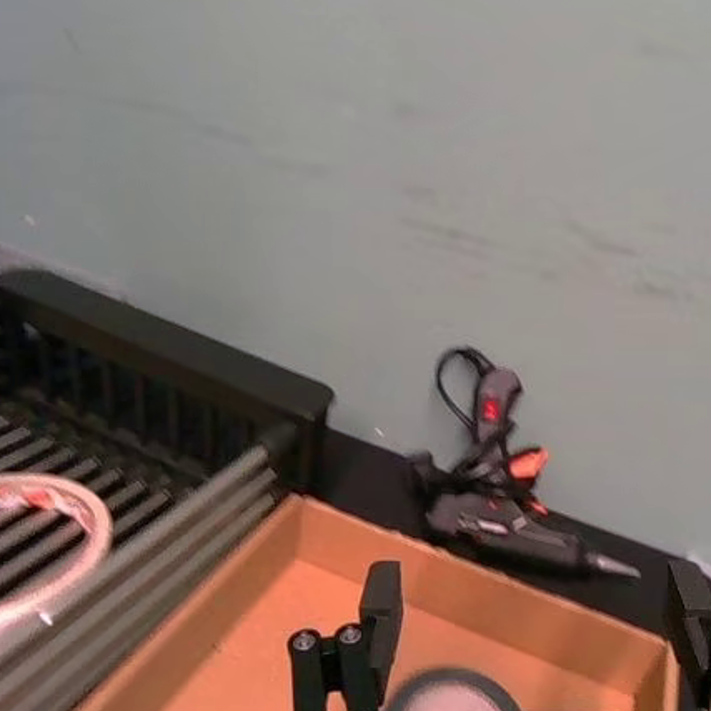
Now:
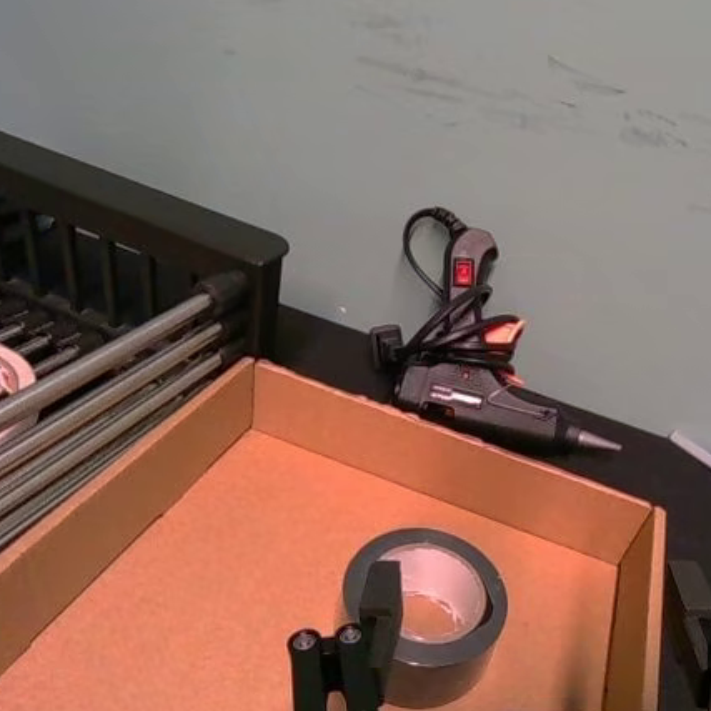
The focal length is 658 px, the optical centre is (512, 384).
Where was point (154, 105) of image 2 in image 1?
[217, 254]
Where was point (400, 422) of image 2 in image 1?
[431, 557]
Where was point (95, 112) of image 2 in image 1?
[166, 258]
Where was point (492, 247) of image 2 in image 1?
[516, 386]
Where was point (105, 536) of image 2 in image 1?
[169, 675]
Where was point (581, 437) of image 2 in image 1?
[602, 563]
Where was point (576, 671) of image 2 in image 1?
out of view
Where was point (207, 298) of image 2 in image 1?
[263, 454]
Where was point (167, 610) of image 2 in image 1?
out of view
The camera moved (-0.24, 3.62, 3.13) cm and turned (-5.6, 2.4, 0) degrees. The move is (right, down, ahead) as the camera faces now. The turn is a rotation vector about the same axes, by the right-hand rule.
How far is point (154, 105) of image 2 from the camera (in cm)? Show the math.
Same point in image 1: (217, 254)
Lens distortion: small
Corrected for the turn = (217, 254) rotated by (5.6, -2.4, 0) degrees = (175, 182)
Disparity in y = 182 - 105 = 77 px
Pixels from centre = 182 - 384 = -202 px
Depth = (focal length × move down - pixels from centre × move ahead) / disparity = (658 × 3.62 - (-202) × 3.13) / 77 = (2381.96 - (-632.26)) / 77 = 3014.22 / 77 = 39.1 cm
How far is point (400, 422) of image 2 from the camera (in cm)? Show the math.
Same point in image 1: (431, 557)
Lens distortion: small
Corrected for the turn = (431, 557) rotated by (5.6, -2.4, 0) degrees = (405, 491)
Disparity in y = 491 - 422 = 69 px
Pixels from centre = 491 - 384 = 107 px
Depth = (focal length × move down - pixels from centre × move ahead) / disparity = (658 × 3.62 - 107 × 3.13) / 69 = (2381.96 - 334.91) / 69 = 2047.05 / 69 = 29.7 cm
